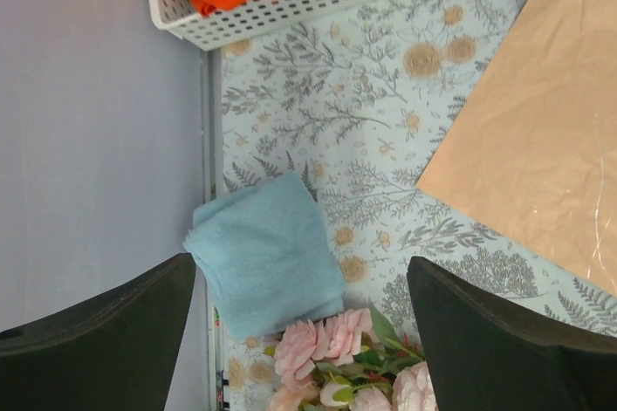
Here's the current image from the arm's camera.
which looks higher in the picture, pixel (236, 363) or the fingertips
The fingertips are higher in the picture.
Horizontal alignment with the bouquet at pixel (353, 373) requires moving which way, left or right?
Looks like right.
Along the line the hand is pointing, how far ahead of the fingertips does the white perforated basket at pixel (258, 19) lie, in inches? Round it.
Around 14 inches forward.
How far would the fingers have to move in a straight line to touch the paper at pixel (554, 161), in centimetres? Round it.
I estimate 33 centimetres.
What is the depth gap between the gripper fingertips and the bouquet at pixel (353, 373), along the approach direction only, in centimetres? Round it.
Still 4 centimetres.
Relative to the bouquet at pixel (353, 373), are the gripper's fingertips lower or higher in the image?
The gripper's fingertips are higher in the image.
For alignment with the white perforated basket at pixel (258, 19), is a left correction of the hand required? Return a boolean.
true
